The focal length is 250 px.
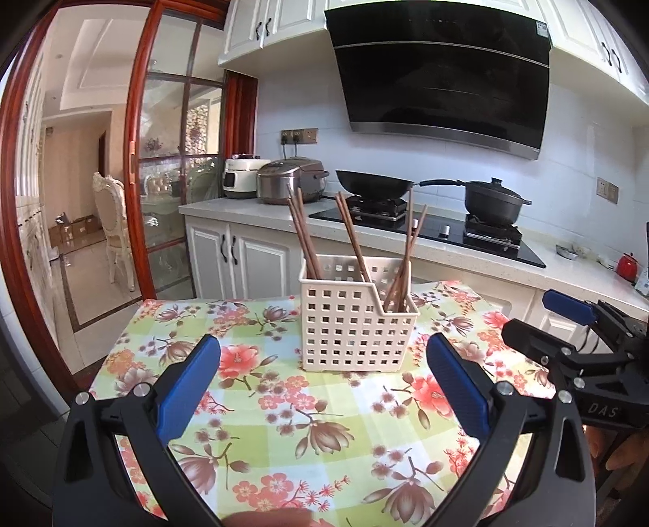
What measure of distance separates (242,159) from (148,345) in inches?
44.34

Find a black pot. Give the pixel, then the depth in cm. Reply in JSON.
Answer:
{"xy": [493, 203], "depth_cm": 65.9}

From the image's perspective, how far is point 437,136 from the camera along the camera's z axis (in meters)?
0.909

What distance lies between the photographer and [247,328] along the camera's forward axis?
41.8 centimetres

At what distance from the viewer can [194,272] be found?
4.181ft

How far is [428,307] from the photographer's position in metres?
0.508

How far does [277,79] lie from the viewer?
1.251 metres

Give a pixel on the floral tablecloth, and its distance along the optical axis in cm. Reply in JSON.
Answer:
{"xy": [284, 426], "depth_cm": 24.5}

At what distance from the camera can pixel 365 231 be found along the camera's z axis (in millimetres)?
708

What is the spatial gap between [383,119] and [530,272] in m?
0.876

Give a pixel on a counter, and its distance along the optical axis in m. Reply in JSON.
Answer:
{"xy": [446, 251], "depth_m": 0.589}

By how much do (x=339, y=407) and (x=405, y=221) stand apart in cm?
73.2

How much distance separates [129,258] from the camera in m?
1.765

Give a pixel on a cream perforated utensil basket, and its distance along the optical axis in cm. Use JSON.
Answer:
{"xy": [353, 324], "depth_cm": 29.6}

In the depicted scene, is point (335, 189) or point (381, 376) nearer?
point (381, 376)

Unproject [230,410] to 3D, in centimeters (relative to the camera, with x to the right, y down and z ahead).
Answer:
(-11.5, 17.8, 25.6)

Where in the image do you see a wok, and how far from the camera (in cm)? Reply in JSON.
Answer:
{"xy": [373, 189], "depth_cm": 84.3}

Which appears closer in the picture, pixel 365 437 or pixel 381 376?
pixel 365 437

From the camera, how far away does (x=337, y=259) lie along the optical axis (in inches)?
13.61

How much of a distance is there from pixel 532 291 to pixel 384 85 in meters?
0.946

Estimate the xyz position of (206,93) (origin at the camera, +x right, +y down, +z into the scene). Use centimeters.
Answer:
(-73.2, -108.7, 116.0)

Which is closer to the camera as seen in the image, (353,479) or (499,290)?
(353,479)
